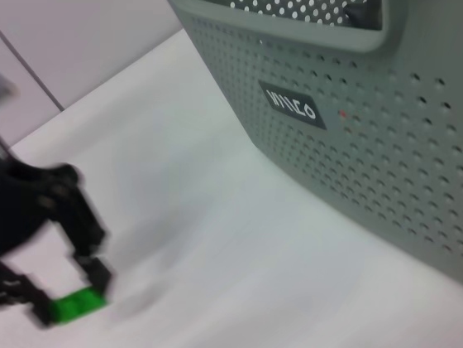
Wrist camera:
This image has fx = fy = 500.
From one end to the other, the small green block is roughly 3.2 cm.
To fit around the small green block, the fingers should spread 1.5 cm.
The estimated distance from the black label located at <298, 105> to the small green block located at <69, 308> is 19.1 cm.
